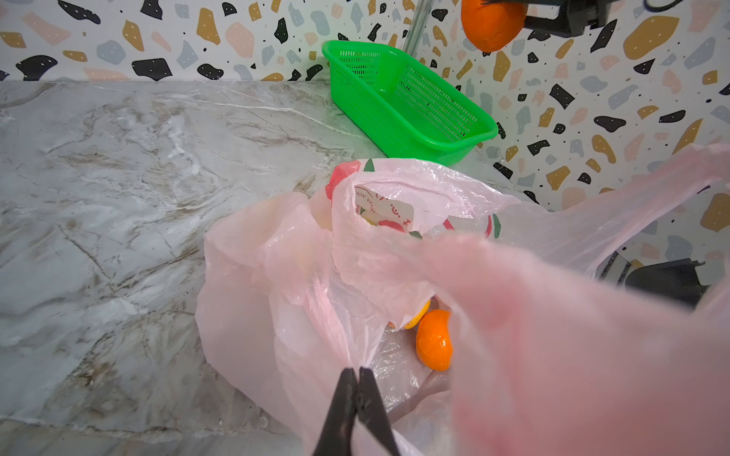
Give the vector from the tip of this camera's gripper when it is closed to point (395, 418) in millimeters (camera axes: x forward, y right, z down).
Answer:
(162, 36, 121)

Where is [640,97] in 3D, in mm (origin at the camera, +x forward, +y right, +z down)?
(481, 527, -248)

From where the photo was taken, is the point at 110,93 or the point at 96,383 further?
the point at 110,93

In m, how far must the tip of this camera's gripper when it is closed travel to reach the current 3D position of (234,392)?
0.195

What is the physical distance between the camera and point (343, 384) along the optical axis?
8.3 cm

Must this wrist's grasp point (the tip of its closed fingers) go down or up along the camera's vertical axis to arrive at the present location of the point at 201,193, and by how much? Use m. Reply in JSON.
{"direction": "up", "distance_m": 0.105}

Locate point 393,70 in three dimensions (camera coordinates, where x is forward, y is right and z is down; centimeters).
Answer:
(68.0, 8.7, -41.7)

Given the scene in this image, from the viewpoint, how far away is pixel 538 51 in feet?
1.890

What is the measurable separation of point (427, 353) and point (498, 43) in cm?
32.0

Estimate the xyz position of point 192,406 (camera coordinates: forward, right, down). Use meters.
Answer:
(0.217, -0.143, 0.134)

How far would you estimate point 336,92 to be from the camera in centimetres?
56.3

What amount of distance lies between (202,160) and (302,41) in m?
0.409

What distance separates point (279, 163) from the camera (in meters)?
0.419

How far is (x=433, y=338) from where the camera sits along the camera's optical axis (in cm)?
27.5

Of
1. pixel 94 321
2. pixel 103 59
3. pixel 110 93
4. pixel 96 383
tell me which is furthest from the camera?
pixel 103 59

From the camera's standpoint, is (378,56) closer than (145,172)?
No

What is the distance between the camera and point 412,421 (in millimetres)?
257

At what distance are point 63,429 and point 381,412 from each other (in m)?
0.270

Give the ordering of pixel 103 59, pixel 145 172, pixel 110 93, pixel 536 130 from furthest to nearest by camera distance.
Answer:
pixel 536 130 → pixel 103 59 → pixel 110 93 → pixel 145 172

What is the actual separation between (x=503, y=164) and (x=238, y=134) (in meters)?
0.653

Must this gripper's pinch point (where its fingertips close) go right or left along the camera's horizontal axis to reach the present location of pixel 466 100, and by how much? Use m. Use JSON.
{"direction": "right", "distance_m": 0.242}

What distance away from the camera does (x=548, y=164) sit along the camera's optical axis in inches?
24.40

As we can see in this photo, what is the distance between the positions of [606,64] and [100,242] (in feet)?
2.814

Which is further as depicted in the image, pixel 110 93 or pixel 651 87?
pixel 651 87

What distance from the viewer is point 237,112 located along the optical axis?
46.3cm

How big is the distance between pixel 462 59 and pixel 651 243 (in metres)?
0.594

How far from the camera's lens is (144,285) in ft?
0.850
